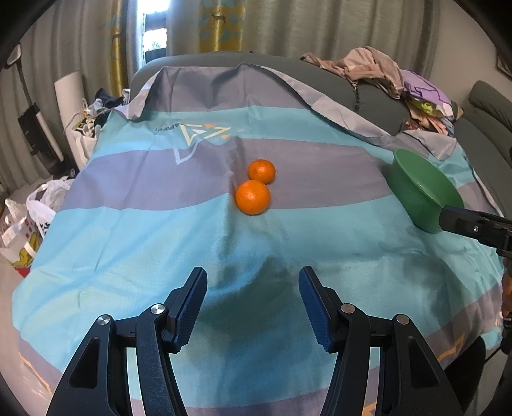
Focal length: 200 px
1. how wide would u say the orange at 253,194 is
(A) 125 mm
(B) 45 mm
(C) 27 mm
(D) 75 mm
(B) 45 mm
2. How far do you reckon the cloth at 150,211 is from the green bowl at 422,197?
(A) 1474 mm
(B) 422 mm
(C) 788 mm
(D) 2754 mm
(B) 422 mm
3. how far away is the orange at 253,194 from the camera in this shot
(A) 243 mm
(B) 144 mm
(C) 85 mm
(A) 243 mm
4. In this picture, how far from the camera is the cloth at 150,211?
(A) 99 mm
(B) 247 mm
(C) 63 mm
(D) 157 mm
(B) 247 mm
